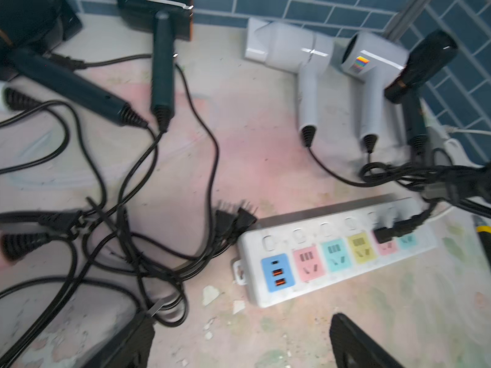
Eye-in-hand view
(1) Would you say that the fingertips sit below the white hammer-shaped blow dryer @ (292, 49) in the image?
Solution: Yes.
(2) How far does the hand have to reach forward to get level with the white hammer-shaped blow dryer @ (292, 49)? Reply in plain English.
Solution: Depth-wise, along the approach, the white hammer-shaped blow dryer @ (292, 49) lies in front of the fingers by 0.374 m.
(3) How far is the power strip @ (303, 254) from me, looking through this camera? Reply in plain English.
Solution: The camera depth at the power strip @ (303, 254) is 0.243 m.
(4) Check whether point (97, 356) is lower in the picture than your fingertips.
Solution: Yes.
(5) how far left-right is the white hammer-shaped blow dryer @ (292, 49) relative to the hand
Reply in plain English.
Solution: The lateral offset of the white hammer-shaped blow dryer @ (292, 49) from the gripper fingertips is 0.090 m right.
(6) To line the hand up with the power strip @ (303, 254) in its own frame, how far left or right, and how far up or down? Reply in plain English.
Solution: The in-plane displacement from the gripper axis to the power strip @ (303, 254) amounts to 0.072 m right and 0.079 m down.
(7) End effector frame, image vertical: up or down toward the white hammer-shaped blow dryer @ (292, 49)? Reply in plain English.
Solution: To be aimed dead at the white hammer-shaped blow dryer @ (292, 49), I should move in my camera view up.
